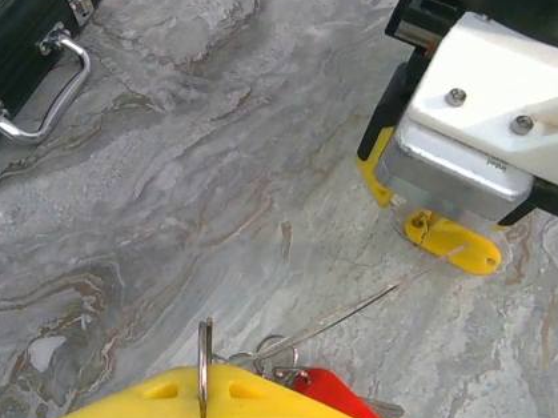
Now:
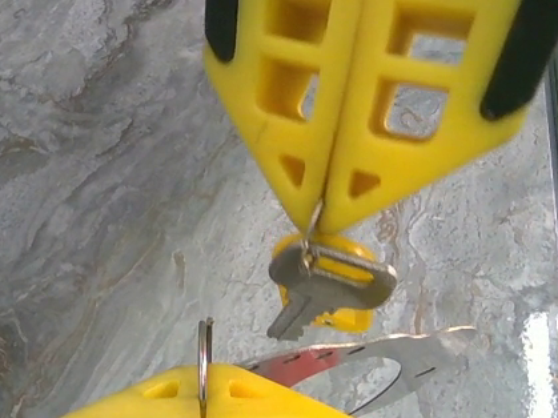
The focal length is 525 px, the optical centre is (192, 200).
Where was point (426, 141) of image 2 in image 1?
moved
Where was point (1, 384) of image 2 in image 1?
[96, 320]
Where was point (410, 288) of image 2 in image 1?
[540, 294]
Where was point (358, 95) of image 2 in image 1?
moved
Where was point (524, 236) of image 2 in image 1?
out of view
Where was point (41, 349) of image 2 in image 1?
[138, 295]
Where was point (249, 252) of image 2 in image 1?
[361, 232]
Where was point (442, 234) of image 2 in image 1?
out of view
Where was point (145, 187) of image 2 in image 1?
[258, 155]
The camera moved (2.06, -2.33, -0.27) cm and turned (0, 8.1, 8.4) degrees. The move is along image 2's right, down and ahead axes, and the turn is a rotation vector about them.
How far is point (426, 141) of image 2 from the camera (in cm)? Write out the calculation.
In image 1: it moved, so can't triangulate
Depth by eye ≈ 7.9 cm
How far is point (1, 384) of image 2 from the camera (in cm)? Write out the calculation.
In image 1: (96, 320)
Lens distortion: small
Corrected for the turn = (96, 320) rotated by (0, -8.1, -8.4) degrees = (37, 343)
Disparity in y = 343 - 384 = -41 px
Pixels from centre = 343 - 200 = 143 px
Depth = (focal length · move down - pixels from centre · move ahead) / disparity = (525 · (-2.33) - 143 · (-0.27)) / (-41) = (-1223.25 - (-38.61)) / (-41) = -1184.64 / (-41) = 28.9 cm
